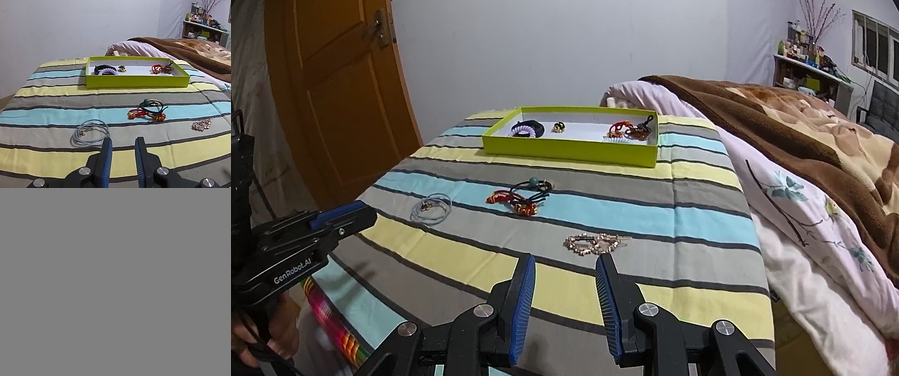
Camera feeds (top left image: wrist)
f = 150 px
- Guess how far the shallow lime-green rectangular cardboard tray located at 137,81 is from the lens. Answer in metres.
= 0.367
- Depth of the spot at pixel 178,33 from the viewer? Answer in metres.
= 2.232
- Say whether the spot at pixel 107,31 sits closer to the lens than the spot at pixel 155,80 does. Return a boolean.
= false
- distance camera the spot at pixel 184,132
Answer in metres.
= 0.243
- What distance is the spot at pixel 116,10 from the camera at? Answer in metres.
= 1.422
